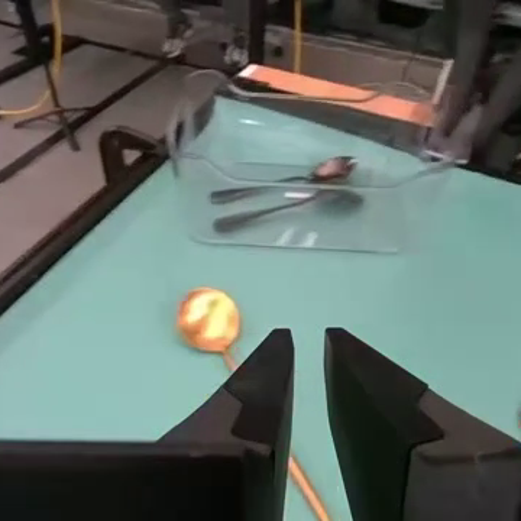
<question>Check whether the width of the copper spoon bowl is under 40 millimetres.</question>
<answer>nope</answer>
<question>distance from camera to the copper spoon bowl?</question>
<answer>~379 millimetres</answer>
